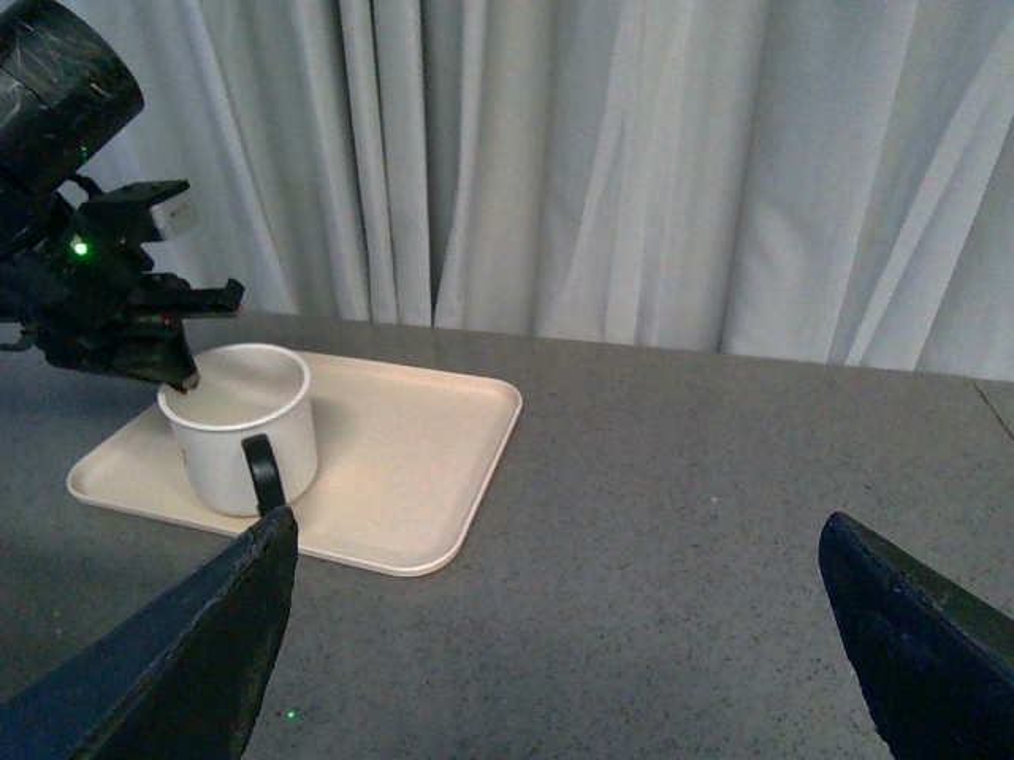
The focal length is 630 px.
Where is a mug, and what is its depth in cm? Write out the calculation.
Position in the image: (265, 439)
Edge pixels: (182, 452), (309, 403)
Apparent size = √((309 − 182)² + (452 − 403)²) = 136 px
Actual size ≈ 8.8 cm
Depth = focal length × actual size ÷ apparent size = 630 × 8.8 ÷ 136 = 40.8 cm
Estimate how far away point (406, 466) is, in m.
0.486
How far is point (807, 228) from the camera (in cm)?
52.6
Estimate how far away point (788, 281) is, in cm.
55.9
